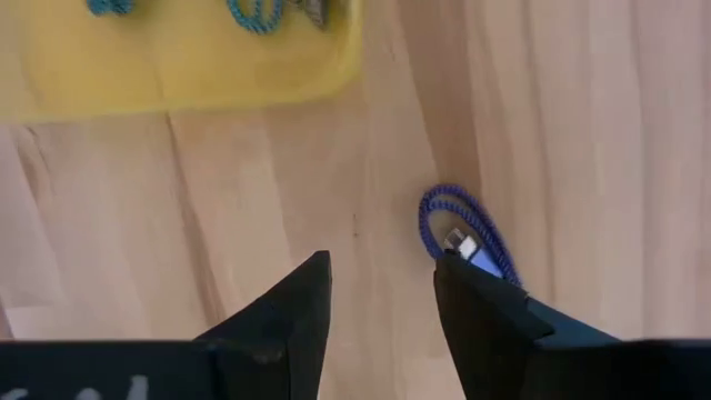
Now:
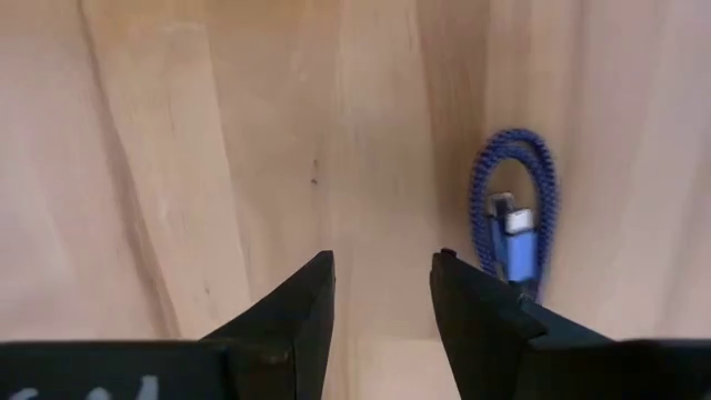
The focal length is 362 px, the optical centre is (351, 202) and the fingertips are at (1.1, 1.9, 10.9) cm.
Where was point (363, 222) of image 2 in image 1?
[396, 263]
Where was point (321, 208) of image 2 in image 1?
[363, 255]
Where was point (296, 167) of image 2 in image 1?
[340, 224]
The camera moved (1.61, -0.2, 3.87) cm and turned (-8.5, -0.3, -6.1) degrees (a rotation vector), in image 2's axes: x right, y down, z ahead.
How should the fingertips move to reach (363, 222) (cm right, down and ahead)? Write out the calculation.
Same point in image 1: (396, 263)
Lens distortion: small
Without the rotation = (396, 263) rotated by (8.5, 0.3, 6.1) degrees = (393, 213)
Disparity in x = 393 - 363 = 30 px
Pixels from centre = 393 - 351 = 42 px
Depth = (focal length · move right - pixels from centre · move ahead) / disparity = (362 · 1.61 - 42 · 3.87) / 30 = (582.82 - 162.54) / 30 = 420.28 / 30 = 14.0 cm
Right of the camera = (x - centre x) · depth / focal length = (363 - 351) · 14.0 / 362 = 0.5 cm
Down from the camera = (y - centre y) · depth / focal length = (222 - 202) · 14.0 / 362 = 0.8 cm
From the fingertips = (right, down, depth) - fingertips = (0.5, 0.8, 14.0) - (1.1, 1.9, 10.9) = (-0.6, -1.1, 3.1) cm
Between the fingers? no
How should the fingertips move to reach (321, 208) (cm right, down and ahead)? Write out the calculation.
Same point in image 1: (363, 255)
Lens distortion: small
Without the rotation = (363, 255) rotated by (8.5, 0.3, 6.1) degrees = (362, 202)
Disparity in x = 362 - 321 = 41 px
Pixels from centre = 362 - 351 = 11 px
Depth = (focal length · move right - pixels from centre · move ahead) / disparity = (362 · 1.61 - 11 · 3.87) / 41 = (582.82 - 42.57) / 41 = 540.25 / 41 = 13.2 cm
Right of the camera = (x - centre x) · depth / focal length = (321 - 351) · 13.2 / 362 = -1.1 cm
Down from the camera = (y - centre y) · depth / focal length = (208 - 202) · 13.2 / 362 = 0.2 cm
From the fingertips = (right, down, depth) - fingertips = (-1.1, 0.2, 13.2) - (1.1, 1.9, 10.9) = (-2.2, -1.7, 2.3) cm
Between the fingers? no
